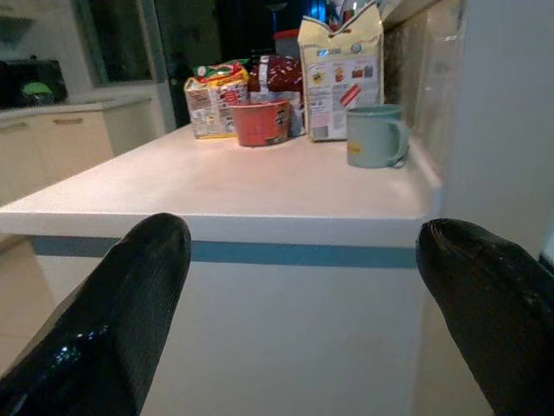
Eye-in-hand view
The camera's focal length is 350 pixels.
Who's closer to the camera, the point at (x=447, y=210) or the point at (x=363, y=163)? The point at (x=447, y=210).
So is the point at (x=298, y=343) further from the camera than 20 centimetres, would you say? Yep.
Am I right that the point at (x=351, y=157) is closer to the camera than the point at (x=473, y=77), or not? Nope.
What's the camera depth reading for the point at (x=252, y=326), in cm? 48.5 centimetres.
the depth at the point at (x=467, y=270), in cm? 7.6 centimetres.
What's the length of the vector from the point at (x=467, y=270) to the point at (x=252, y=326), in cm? 44.5 centimetres.
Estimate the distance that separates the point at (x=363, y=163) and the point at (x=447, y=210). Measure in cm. 19.5 centimetres.
